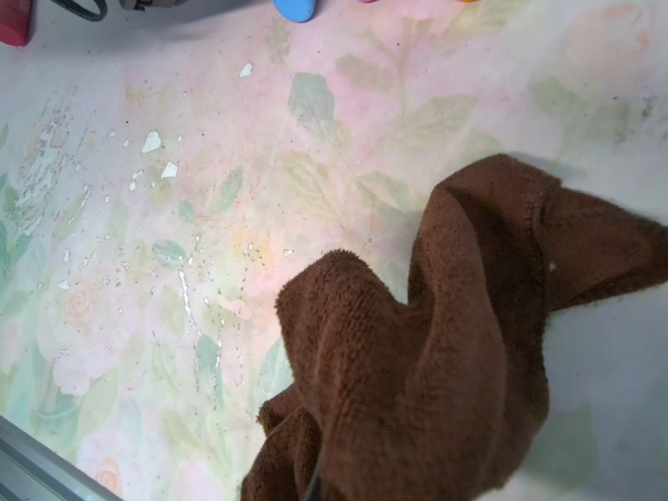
Operator: Is the point at column 283, row 58 in excess of 18 inches from the lens? Answer in JSON.
Robot: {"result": false}
Operator: Measure how far the point at column 640, row 145 and the point at column 648, row 130 are from each other. Use inches. Answer in JSON.
Robot: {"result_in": 0.3}
Operator: What distance is the point at column 640, row 145 from the camera at? Use inches. Answer in JSON.
Robot: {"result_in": 4.8}
Operator: Can you tell me which is farther away, the point at column 245, row 175 or the point at column 648, row 130? Answer in JSON.
Robot: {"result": "point at column 245, row 175"}
Operator: Is the point at column 598, row 471 or the point at column 100, row 99 the nearer one? Answer in JSON.
Robot: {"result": "point at column 598, row 471"}
Operator: Checking: how far is the point at column 603, row 122 from my camera right now? Use inches. Answer in JSON.
Robot: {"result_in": 5.1}
Operator: Kindly provide the distance between the point at column 598, row 471 and the point at column 100, row 99. Use inches. Answer in JSON.
Robot: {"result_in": 17.5}
